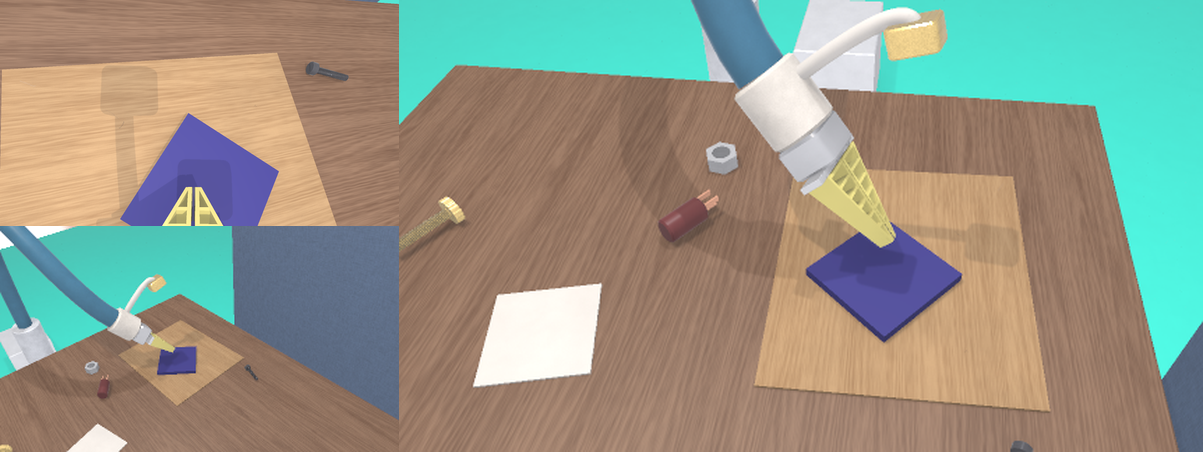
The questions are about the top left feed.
Would the gripper have to move left or right to meet the bolt? Right!
For the bolt, give the up-or-down offset from the gripper's boresight in the wrist image. In cm, please. Should be 6.3 centimeters up.
Along the gripper's pointing direction, would the bolt lie beyond a 20 centimeters advance? Reply YES or NO. NO
